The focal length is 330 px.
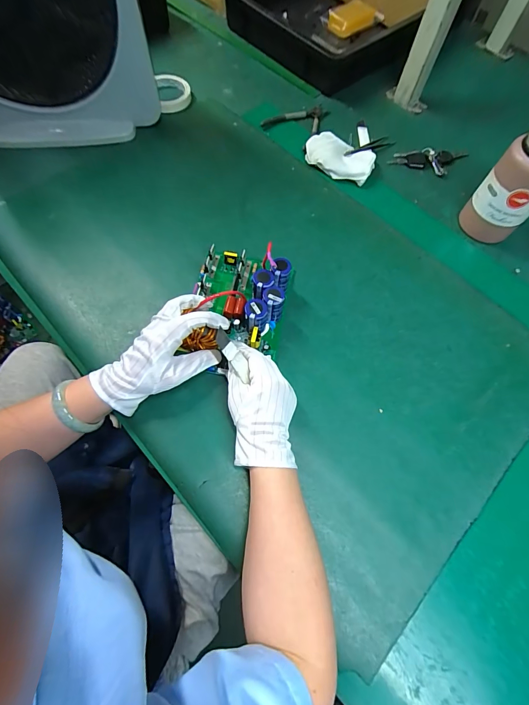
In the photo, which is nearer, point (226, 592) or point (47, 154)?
point (226, 592)

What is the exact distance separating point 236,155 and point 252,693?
0.71 meters

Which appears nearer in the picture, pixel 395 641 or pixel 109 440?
pixel 395 641

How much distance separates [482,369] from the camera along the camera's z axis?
1.526 feet

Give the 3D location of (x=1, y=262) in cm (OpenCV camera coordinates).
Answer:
(-39.2, -13.4, 48.5)

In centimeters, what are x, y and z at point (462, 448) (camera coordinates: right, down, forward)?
(25.5, 12.3, 41.9)

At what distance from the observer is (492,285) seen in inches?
20.93

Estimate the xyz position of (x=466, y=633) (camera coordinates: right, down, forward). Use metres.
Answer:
(0.213, 0.297, 0.341)

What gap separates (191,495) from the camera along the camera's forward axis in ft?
1.24

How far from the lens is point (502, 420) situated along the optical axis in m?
0.43

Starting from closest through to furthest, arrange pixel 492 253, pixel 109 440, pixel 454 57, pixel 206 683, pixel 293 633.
pixel 206 683 → pixel 293 633 → pixel 492 253 → pixel 109 440 → pixel 454 57

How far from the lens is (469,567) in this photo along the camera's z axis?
36.3 centimetres

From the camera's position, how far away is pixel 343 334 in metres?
0.48

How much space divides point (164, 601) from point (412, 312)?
52.3 centimetres

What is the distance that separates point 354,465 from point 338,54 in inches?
29.27

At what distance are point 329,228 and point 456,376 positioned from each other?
30.5 centimetres

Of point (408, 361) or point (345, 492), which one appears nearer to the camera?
point (345, 492)

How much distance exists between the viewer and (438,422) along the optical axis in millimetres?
430

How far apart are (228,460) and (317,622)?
178 millimetres

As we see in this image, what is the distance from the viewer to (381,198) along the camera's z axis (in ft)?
1.93

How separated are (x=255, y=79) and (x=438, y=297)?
577mm

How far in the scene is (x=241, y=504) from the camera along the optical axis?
1.236 ft

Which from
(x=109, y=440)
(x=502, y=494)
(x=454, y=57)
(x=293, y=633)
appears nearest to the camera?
(x=293, y=633)
